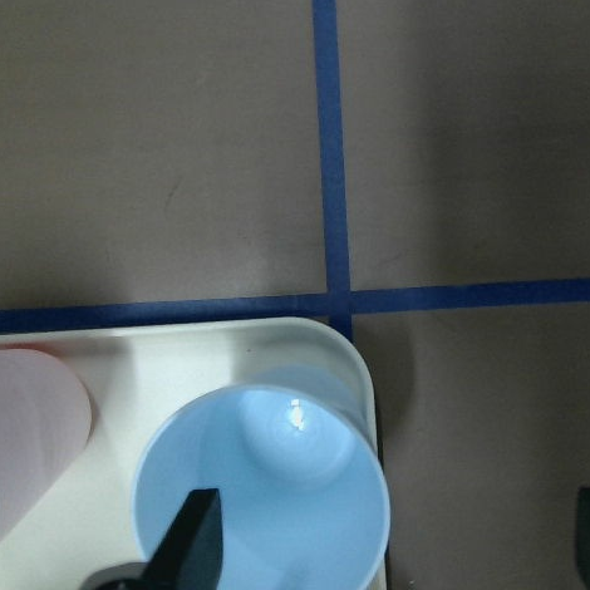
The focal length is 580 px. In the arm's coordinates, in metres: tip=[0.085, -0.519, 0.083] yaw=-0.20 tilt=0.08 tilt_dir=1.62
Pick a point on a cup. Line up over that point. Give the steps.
Cup: at (23, 411)
Going straight down, the gripper lands at: (394, 415)
Gap right in the image: about -0.129 m
Gap up in the image: about 0.018 m
Image right, in the arm's axes = (cos(yaw), sin(yaw)) = (cos(-0.20), sin(-0.20)) = (0.980, -0.199)
Image up, in the arm's axes = (-sin(yaw), cos(yaw)) = (0.199, 0.980)
Move = gap right * image right + gap up * image up = -0.129 * (0.980, -0.199) + 0.018 * (0.199, 0.980) = (-0.123, 0.043) m
New position = tip + move = (0.085, -0.519) + (-0.123, 0.043) = (-0.038, -0.476) m
Length of the move = sqrt((-0.123)^2 + 0.043^2) = 0.130 m
Already lined up (within 0.02 m)? 0.130 >= 0.02, so no
